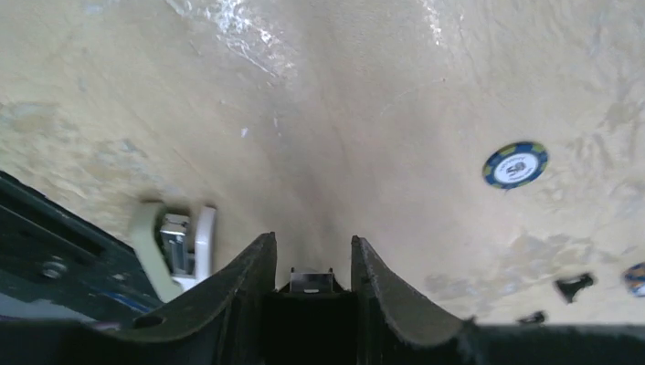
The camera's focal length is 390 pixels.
The spot at (34, 286) or the spot at (637, 126): which one is nearer the camera?
the spot at (637, 126)
The spot at (318, 89) further away than the spot at (579, 203)?
no
Identify the one closer to the camera: the spot at (286, 242) or the spot at (210, 50).
the spot at (210, 50)
Quick one: depth of the spot at (242, 106) in meters?
approximately 0.208 m
How much distance lies between the spot at (210, 50) and the spot at (579, 203), point to point in meters?
approximately 0.268 m
